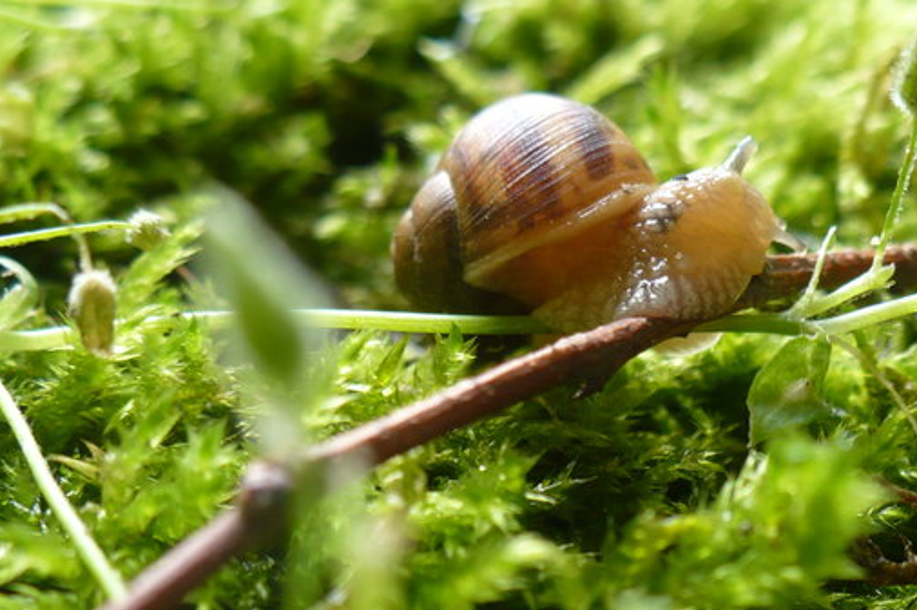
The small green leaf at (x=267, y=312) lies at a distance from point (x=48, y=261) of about 6 cm.
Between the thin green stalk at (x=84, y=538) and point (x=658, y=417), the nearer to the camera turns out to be the thin green stalk at (x=84, y=538).
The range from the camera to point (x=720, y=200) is 10 cm.
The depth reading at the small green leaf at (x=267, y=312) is 7 cm.
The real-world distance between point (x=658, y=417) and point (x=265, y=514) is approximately 3 cm.
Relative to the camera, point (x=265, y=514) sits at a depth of 7 cm.
